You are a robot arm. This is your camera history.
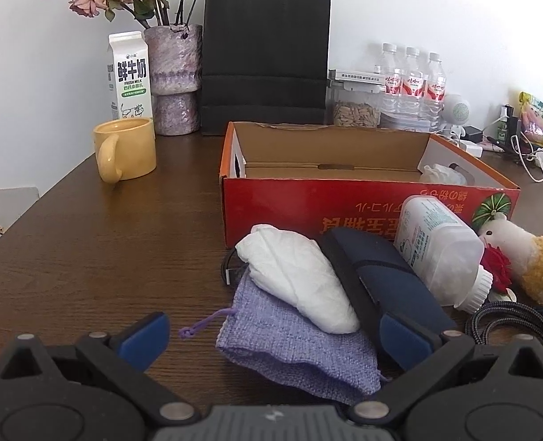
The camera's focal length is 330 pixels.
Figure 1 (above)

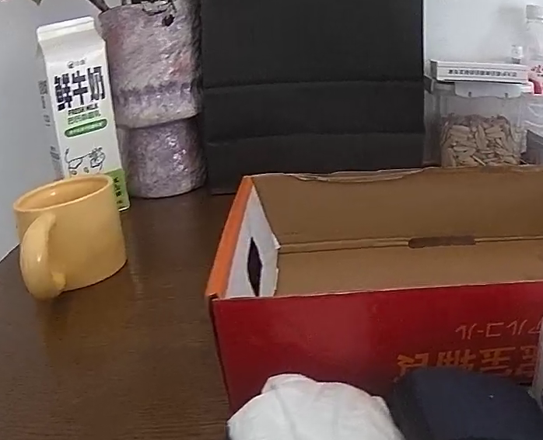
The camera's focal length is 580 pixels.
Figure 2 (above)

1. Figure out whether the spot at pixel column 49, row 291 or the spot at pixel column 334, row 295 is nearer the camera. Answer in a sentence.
Of the spot at pixel column 334, row 295 and the spot at pixel column 49, row 291, the camera is closer to the spot at pixel column 334, row 295.
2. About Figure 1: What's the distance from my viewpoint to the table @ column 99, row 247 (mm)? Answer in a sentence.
Relative to the camera, the table @ column 99, row 247 sits at a depth of 307 mm.
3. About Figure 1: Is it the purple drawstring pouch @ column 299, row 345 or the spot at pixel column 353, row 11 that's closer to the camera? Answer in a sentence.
Looking at the purple drawstring pouch @ column 299, row 345 and the spot at pixel column 353, row 11, what sits nearer the lens is the purple drawstring pouch @ column 299, row 345.
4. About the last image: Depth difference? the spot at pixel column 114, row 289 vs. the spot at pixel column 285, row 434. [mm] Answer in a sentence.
The depth of the spot at pixel column 114, row 289 minus the depth of the spot at pixel column 285, row 434 comes out to 265 mm.
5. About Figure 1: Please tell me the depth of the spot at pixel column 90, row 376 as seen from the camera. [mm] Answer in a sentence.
Seen from the camera, the spot at pixel column 90, row 376 lies at a depth of 75 mm.
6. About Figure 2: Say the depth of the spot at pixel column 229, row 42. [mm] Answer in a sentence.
The z-distance from the camera to the spot at pixel column 229, row 42 is 655 mm.
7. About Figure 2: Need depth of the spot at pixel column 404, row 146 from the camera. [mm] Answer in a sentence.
The depth of the spot at pixel column 404, row 146 is 665 mm.
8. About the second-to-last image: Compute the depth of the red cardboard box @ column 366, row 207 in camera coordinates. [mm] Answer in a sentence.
The red cardboard box @ column 366, row 207 is at a depth of 292 mm.
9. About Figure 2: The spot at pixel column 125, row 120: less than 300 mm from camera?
No
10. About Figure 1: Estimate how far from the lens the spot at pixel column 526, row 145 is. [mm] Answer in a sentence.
The spot at pixel column 526, row 145 has a depth from the camera of 726 mm.
